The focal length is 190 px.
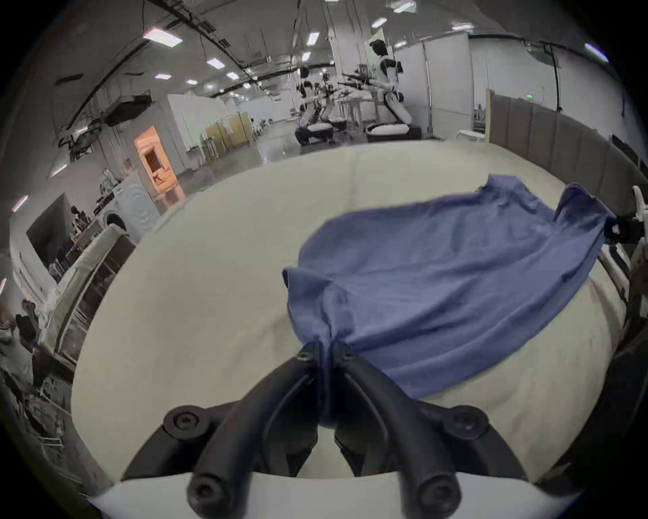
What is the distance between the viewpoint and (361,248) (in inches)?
10.60

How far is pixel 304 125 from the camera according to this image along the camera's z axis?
9.831 feet

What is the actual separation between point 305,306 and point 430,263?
0.148 meters

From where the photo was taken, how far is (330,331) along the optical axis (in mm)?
152

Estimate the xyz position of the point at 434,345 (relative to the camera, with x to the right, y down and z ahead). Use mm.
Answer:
(96, 74, 138)

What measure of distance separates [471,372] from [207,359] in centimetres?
29.8

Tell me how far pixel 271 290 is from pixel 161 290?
0.290 m

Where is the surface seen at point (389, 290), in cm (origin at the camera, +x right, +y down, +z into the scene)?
(6.5, 3.0, 18.2)

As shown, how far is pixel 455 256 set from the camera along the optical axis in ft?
0.660

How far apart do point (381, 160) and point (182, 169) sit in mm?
7142

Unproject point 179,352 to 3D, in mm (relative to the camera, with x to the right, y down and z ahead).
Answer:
(-217, 137, 211)

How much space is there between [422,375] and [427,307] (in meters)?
0.061

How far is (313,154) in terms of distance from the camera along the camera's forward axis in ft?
2.607

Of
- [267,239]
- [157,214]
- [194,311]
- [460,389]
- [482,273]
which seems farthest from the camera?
[157,214]

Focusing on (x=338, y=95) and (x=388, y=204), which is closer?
(x=388, y=204)

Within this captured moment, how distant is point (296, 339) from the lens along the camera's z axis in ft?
0.673

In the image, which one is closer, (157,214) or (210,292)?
(210,292)

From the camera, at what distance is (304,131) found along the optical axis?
116.63 inches

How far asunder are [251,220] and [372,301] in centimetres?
36.4

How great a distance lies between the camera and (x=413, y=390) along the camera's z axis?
12.0cm

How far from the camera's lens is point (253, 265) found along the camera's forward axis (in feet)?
1.021

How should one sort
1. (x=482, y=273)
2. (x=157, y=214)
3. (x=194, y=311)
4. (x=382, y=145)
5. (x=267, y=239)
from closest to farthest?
(x=482, y=273) < (x=194, y=311) < (x=267, y=239) < (x=382, y=145) < (x=157, y=214)

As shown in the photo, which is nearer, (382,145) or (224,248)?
(224,248)
